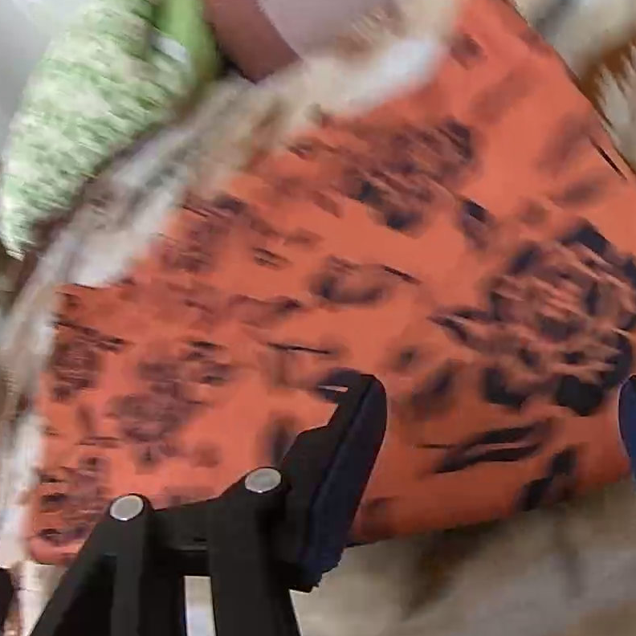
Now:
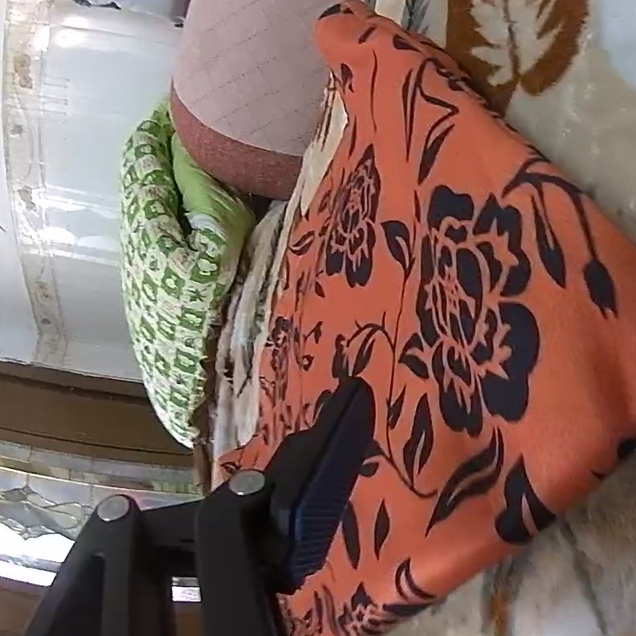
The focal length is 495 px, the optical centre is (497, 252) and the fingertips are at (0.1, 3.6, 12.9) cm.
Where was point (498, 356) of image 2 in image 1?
[594, 365]
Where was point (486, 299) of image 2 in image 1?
[597, 323]
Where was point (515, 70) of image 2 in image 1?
[623, 155]
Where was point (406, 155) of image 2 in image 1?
[542, 169]
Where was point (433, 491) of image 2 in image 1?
[440, 444]
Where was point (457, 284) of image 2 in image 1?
[570, 297]
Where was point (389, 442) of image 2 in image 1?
[389, 384]
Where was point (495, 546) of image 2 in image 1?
[503, 508]
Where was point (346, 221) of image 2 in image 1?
[394, 165]
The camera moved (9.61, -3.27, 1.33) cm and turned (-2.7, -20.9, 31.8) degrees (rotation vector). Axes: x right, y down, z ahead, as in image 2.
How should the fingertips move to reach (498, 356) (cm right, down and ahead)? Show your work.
In image 1: (594, 365)
Lens distortion: small
Corrected for the turn = (594, 365) rotated by (2.7, 20.9, -31.8) degrees = (845, 225)
Disparity in x = 845 - 498 = 347 px
Pixels from centre = 845 - 497 = 348 px
Depth = (focal length * move right - pixels from centre * move ahead) / disparity = (495 * 9.61 - 348 * 1.33) / 347 = (4756.95 - 462.84) / 347 = 4294.11 / 347 = 12.4 cm
Right of the camera = (x - centre x) * depth / focal length = (498 - 497) * 12.4 / 495 = 0.0 cm
Down from the camera = (y - centre y) * depth / focal length = (356 - 252) * 12.4 / 495 = 2.6 cm
Offset = (right, down, depth) - fingertips = (0.0, 2.6, 12.4) - (0.1, 3.6, 12.9) = (-0.1, -1.0, -0.5) cm
Is that point where the fingertips would close? maybe
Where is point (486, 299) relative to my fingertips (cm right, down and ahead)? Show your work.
In image 1: (597, 323)
Lens distortion: small
Corrected for the turn = (597, 323) rotated by (2.7, 20.9, -31.8) degrees = (821, 182)
Disparity in x = 821 - 486 = 335 px
Pixels from centre = 821 - 497 = 324 px
Depth = (focal length * move right - pixels from centre * move ahead) / disparity = (495 * 9.61 - 324 * 1.33) / 335 = (4756.95 - 430.92) / 335 = 4326.03 / 335 = 12.9 cm
Right of the camera = (x - centre x) * depth / focal length = (486 - 497) * 12.9 / 495 = -0.3 cm
Down from the camera = (y - centre y) * depth / focal length = (299 - 252) * 12.9 / 495 = 1.2 cm
Offset = (right, down, depth) - fingertips = (-0.3, 1.2, 12.9) - (0.1, 3.6, 12.9) = (-0.4, -2.4, 0.0) cm
Is that point where the fingertips would close? no
